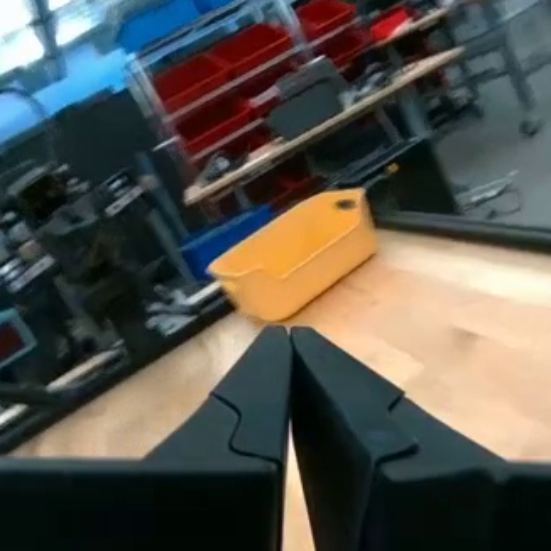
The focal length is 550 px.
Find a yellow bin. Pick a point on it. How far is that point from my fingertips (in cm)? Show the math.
Where the fingertips would meet: at (291, 344), depth ≈ 10.9 cm
Yellow bin: at (274, 288), depth ≈ 63.3 cm
Ahead = object depth − fingertip depth = 63.3 − 10.9 = 52.4 cm
Right of the fingertips ≈ 3.2 cm
Down from the fingertips ≈ 2.4 cm
Total distance = √(ahead² + right² + down²) = √(52.4² + 3.2² + 2.4²) = 52.6 cm
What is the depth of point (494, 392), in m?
0.37
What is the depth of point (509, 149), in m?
3.42
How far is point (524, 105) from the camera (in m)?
3.50
